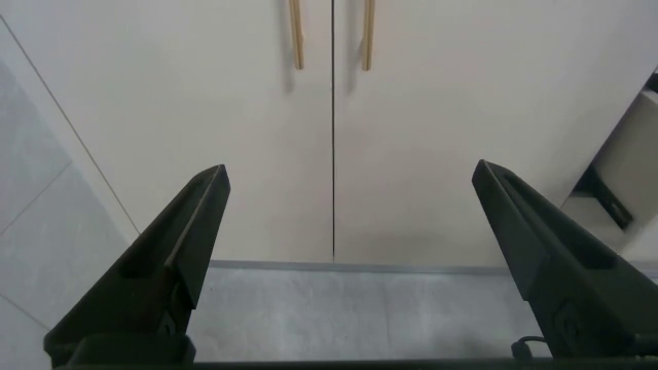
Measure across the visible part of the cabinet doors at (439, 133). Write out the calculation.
Actual size ≈ 38.8 cm
Edge pixels: (335, 133), (610, 133)
Apparent size = 610 − 335 = 275 px
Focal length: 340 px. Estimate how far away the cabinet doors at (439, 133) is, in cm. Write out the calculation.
Distance from the camera = focal length × actual size ÷ apparent size = 340 × 38.8 ÷ 275 = 48.0 cm
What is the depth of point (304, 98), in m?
0.43
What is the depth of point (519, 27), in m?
0.37
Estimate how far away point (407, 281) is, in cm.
79.6
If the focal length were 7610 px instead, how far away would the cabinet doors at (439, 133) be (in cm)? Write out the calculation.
Distance from the camera = focal length × actual size ÷ apparent size = 7610 × 38.8 ÷ 275 = 1073.7 cm
